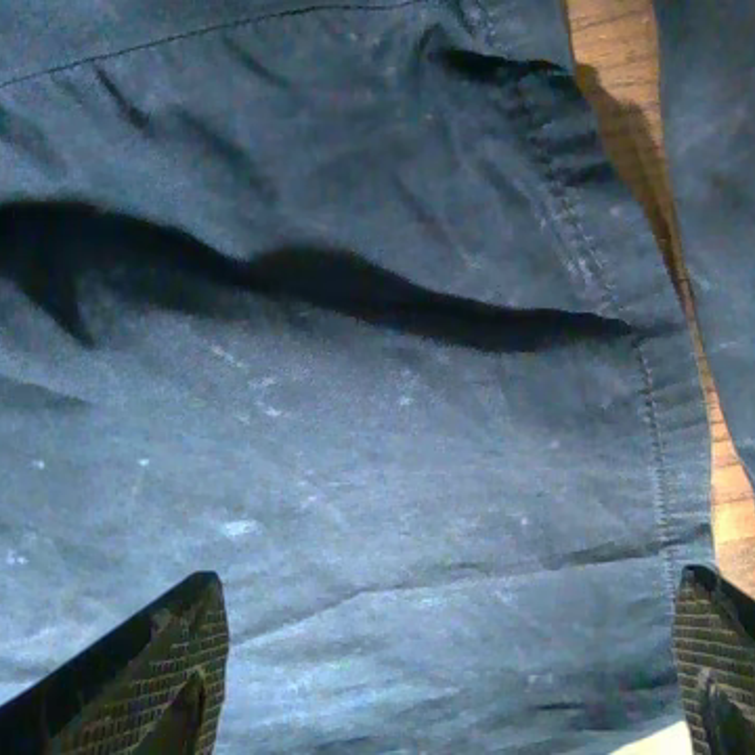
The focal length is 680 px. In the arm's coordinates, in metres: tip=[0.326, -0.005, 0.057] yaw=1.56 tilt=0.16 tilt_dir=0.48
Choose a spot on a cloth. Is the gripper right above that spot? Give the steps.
Cloth: at (229, 305)
Spot straight below the gripper: (422, 360)
Error right in the image ~ -0.041 m
Error up in the image ~ 0.015 m
Image right, in the arm's axes = (cos(yaw), sin(yaw)) = (cos(1.56), sin(1.56)) = (0.011, 1.000)
Image up, in the arm's axes = (-sin(yaw), cos(yaw)) = (-1.000, 0.011)
Move = error right * image right + error up * image up = -0.041 * (0.011, 1.000) + 0.015 * (-1.000, 0.011) = (-0.015, -0.041) m
Target = tip + move = (0.326, -0.005) + (-0.015, -0.041) = (0.311, -0.046) m
Distance to move = sqrt((-0.015)**2 + (-0.041)**2) = 0.044 m
Lined up (within 0.02 m)? 0.044 >= 0.02, so no
